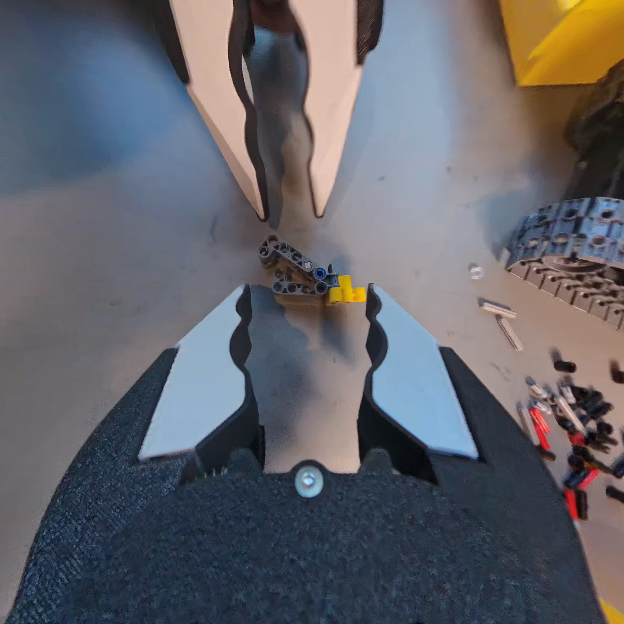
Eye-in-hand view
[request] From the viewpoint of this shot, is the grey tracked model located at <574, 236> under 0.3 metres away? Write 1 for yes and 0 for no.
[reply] 1
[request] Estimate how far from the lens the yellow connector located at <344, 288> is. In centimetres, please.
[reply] Depth: 14.9 centimetres.
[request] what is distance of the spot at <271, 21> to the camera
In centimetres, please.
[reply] About 14.1 centimetres from the camera.
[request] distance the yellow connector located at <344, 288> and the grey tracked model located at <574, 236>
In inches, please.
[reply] Roughly 5.0 inches.
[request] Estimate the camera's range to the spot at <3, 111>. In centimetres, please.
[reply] 16.4 centimetres, roughly.
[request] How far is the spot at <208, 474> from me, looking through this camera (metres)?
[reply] Maybe 0.066 metres.
